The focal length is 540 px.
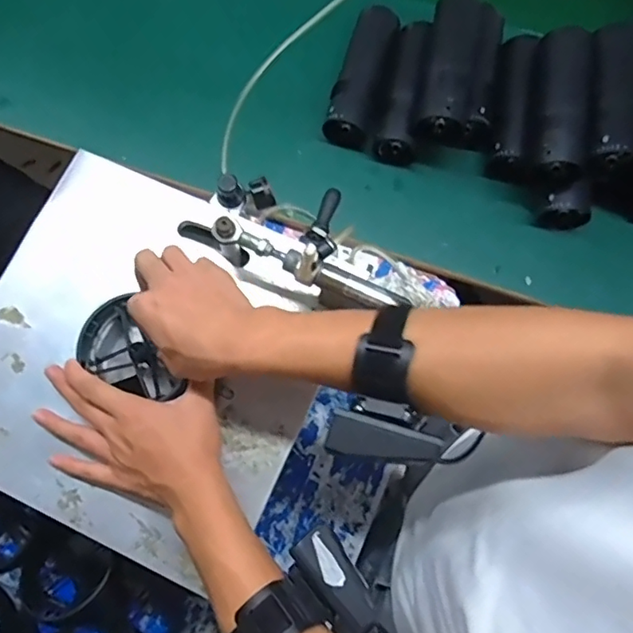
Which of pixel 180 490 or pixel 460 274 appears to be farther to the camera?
pixel 460 274

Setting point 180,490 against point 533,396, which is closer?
point 533,396

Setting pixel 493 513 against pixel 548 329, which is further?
pixel 493 513

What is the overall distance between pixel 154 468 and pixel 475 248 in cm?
43.6

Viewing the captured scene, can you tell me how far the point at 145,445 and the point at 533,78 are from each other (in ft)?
1.848

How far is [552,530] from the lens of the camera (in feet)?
0.991

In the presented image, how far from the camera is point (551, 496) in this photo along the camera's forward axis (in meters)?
0.320

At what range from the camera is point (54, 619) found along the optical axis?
48.9 centimetres

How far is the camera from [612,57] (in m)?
0.576

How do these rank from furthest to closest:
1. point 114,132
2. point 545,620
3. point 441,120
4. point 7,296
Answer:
point 114,132
point 441,120
point 7,296
point 545,620

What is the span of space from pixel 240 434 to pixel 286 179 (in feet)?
1.156

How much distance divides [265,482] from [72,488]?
15.8cm

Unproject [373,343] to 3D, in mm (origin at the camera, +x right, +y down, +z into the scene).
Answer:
(34, 16, 333)

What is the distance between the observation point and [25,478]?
1.407 ft

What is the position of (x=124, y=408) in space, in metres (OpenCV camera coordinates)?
(-0.148, 0.071, 0.407)

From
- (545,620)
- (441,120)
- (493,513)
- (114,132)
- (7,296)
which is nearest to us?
(545,620)

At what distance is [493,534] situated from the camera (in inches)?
13.51

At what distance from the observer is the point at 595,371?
288mm

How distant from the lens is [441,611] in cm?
35.5

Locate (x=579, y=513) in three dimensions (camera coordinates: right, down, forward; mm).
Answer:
(140, 105, 294)

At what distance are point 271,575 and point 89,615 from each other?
30.1cm

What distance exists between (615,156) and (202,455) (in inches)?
19.80

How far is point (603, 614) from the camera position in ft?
0.836
